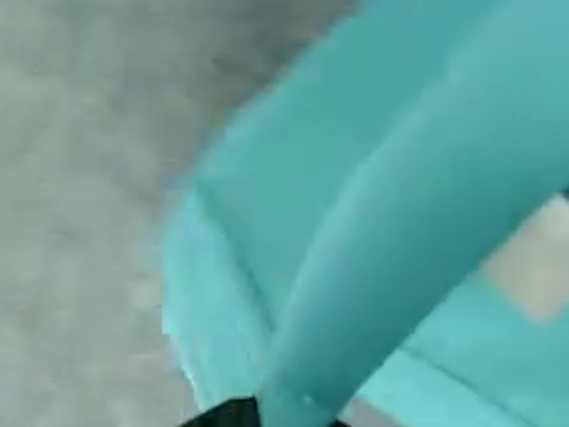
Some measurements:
[request] Depth to pixel 182,72, please.
[reply] Around 209 mm.
[request] From the camera, how far is pixel 121,0?
[reply] Its depth is about 213 mm.
[request] What distance is there between pixel 22,339 and pixel 121,0?
[reply] roughly 90 mm
[request] I'd like the distance from the camera to pixel 64,333.
[reply] Pixel 64,333 sits about 230 mm away.
[request] How far does pixel 22,339 lie from the point of view of this shot?
[reply] 235 mm or so.
[request] 100 mm — is pixel 147,80 closer than that to the camera?
[reply] nope
[request] Give me the depth of pixel 109,352.
[reply] I'd estimate 225 mm.
